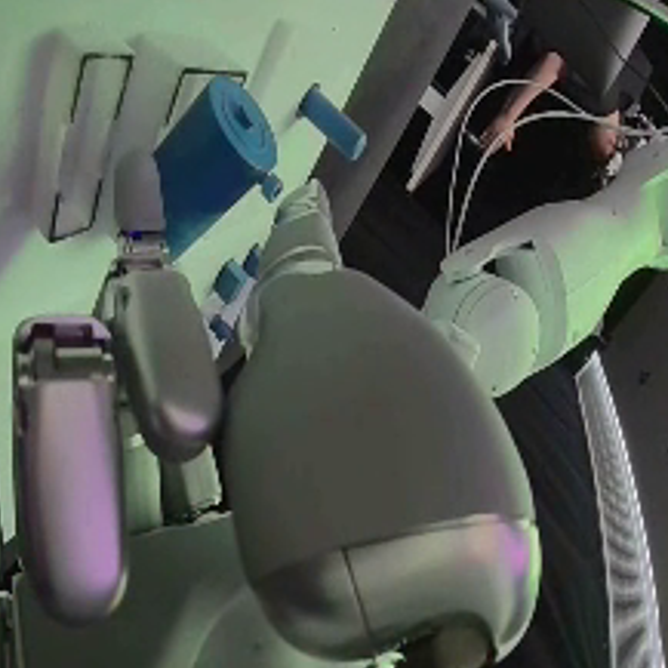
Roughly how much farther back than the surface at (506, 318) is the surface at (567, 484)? 1705 mm
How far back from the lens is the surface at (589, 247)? 360 mm
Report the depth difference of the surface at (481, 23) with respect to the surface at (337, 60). 1103 mm
